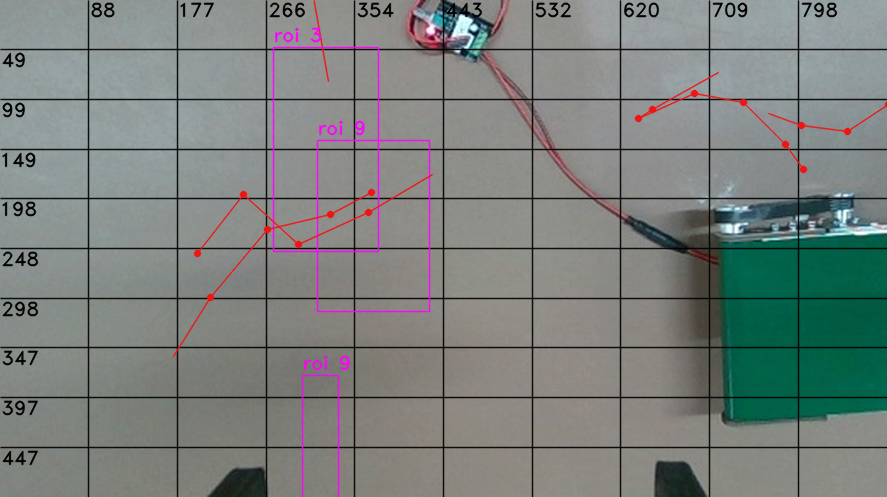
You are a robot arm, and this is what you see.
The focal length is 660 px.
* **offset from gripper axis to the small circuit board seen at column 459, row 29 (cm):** 2.9 to the left / 19.7 up
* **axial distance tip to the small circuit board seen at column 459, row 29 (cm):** 40.1
